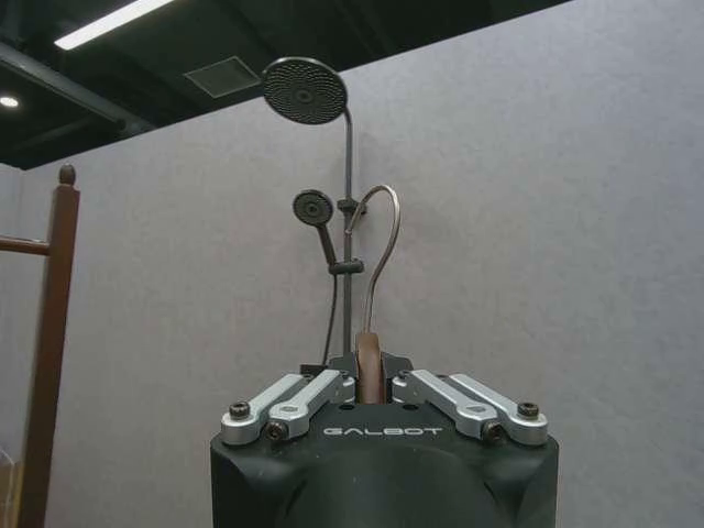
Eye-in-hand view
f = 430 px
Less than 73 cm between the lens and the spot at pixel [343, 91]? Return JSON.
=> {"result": false}
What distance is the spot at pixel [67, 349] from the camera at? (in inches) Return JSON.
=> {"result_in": 75.6}
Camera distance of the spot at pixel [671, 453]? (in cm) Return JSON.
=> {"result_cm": 93.0}
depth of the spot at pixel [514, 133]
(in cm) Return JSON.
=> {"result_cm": 119.7}
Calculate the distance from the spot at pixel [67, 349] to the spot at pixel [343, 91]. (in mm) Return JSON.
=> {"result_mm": 1711}
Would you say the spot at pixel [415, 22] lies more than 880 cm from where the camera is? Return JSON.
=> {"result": false}
